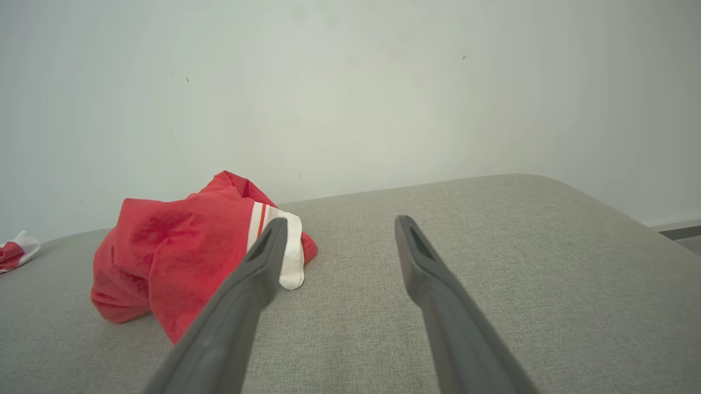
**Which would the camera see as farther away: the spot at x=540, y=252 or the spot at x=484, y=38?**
the spot at x=484, y=38

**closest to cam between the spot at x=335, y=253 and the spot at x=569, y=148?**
the spot at x=335, y=253

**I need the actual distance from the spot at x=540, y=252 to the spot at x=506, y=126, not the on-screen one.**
43.4 centimetres

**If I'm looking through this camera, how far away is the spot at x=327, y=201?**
47.1 centimetres

